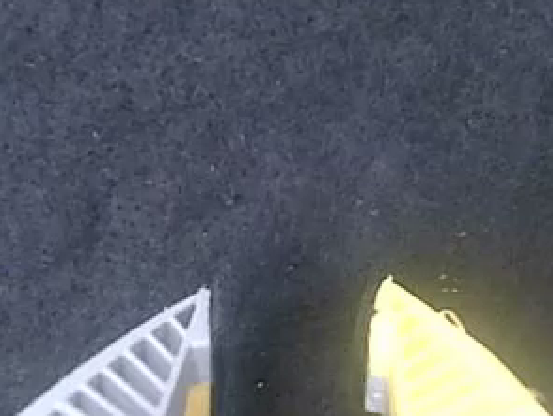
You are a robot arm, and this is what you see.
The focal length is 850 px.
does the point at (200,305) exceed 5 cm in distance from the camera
Yes.
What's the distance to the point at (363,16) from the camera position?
14 cm.
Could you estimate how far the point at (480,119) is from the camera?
14 cm.
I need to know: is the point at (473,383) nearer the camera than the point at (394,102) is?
Yes.
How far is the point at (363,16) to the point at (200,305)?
5 cm.
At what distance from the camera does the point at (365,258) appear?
14 cm.
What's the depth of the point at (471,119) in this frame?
14 cm.
